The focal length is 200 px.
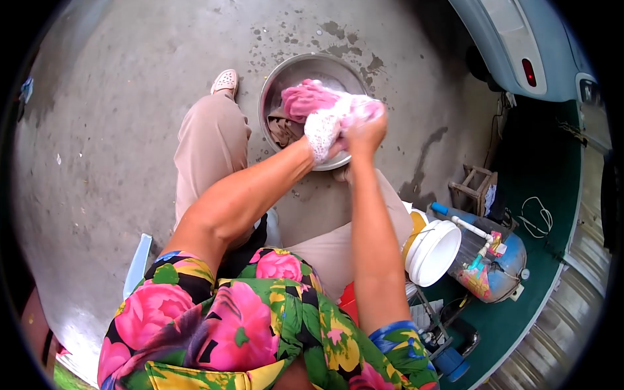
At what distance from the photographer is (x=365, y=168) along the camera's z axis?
1.029 ft

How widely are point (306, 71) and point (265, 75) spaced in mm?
147

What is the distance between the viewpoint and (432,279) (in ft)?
2.411

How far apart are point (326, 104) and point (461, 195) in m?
1.328

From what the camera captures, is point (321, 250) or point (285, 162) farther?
point (321, 250)

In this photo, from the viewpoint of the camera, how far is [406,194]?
991mm

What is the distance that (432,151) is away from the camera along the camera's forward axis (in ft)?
3.276

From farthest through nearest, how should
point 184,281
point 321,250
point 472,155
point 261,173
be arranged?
point 472,155
point 321,250
point 261,173
point 184,281

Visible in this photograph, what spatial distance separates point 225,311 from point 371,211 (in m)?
0.248

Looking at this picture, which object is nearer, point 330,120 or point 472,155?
point 330,120

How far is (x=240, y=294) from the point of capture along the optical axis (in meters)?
0.193

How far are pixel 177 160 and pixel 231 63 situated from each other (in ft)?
1.587

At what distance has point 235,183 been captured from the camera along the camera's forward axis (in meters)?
0.259

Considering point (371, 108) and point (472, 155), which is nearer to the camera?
point (371, 108)

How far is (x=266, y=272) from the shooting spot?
31.8cm

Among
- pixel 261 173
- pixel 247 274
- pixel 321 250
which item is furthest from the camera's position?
pixel 321 250

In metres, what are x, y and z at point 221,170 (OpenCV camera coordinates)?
(-0.123, -0.035, 0.260)

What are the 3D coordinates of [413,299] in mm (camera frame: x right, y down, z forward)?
(711, 716, 1145)

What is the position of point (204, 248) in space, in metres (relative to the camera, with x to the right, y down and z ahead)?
(-0.121, 0.059, 0.201)

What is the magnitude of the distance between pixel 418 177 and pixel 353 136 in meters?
0.859

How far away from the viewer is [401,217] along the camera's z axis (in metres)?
0.445

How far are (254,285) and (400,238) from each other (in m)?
0.341

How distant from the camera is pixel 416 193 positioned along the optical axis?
102.0 cm
